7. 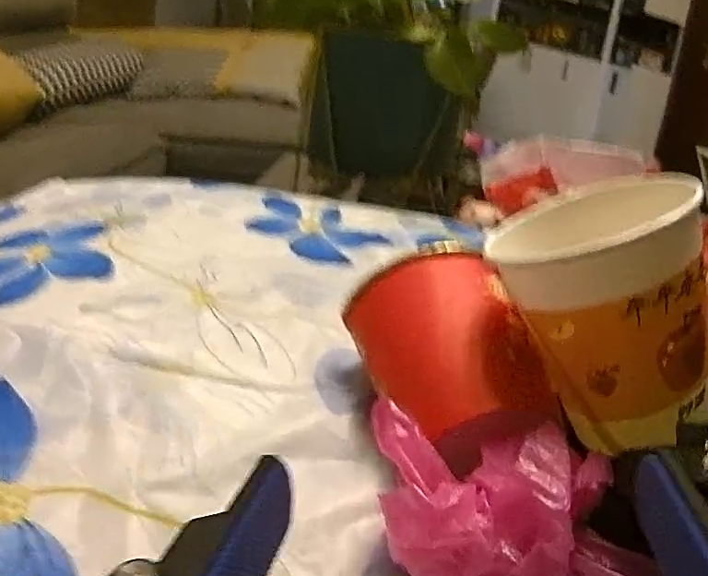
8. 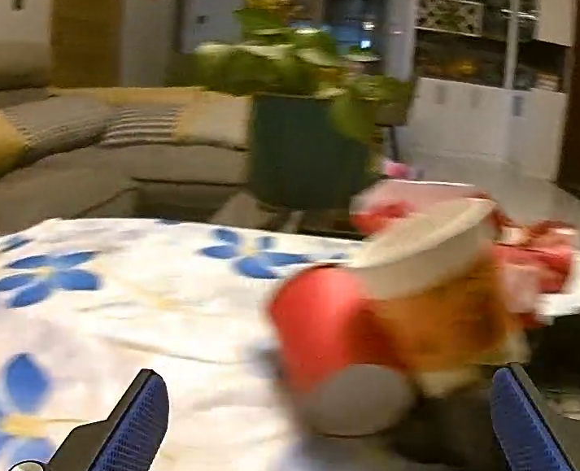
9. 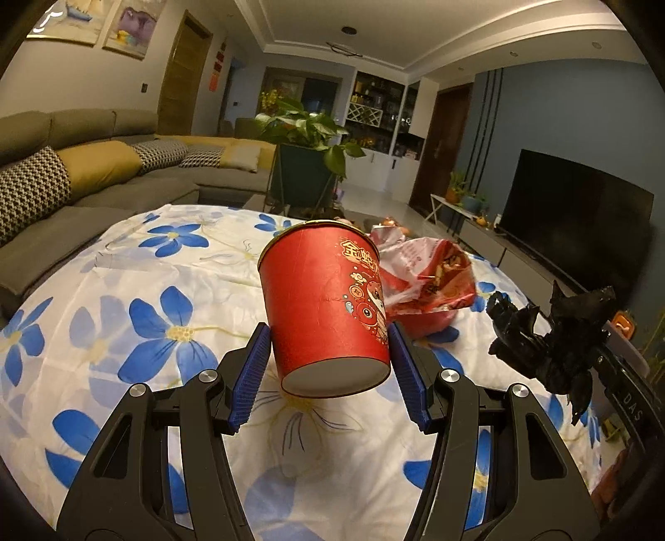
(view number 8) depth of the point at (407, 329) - 0.212 m.
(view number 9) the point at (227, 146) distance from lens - 1.888 m.
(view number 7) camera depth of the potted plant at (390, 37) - 0.520 m.
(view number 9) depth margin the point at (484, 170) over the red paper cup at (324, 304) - 2.391 m.
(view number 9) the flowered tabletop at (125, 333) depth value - 0.144 m.
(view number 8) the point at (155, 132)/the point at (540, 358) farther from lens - The point at (155, 132).
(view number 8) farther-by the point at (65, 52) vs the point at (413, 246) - 2.495 m.
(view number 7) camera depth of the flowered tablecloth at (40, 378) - 0.193 m.
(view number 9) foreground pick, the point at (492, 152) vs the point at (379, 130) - The point at (492, 152).
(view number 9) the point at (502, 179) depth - 2.187 m.
